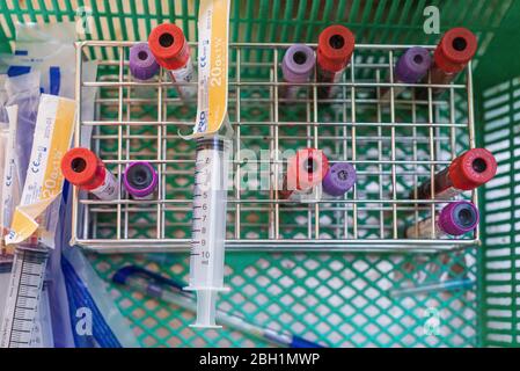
| distance the syringe at <207, 227> to the red rubber stopper at <169, 46> | 91 mm |
| direct distance the purple capped blood tube at <447, 222>–the wire rack grid at <277, 128> | 103 mm |
| the purple capped blood tube at <447, 222> depth value | 464 mm |
| depth reading for the spot at pixel <383, 23> | 509 mm |
| real distance the blood collection tube at <461, 175> to the spot at pixel <202, 262> | 135 mm |
| the red rubber stopper at <169, 46> distance to camera | 447 mm |
| the spot at pixel <395, 255>–the spot at pixel <313, 175> distance | 120 mm |
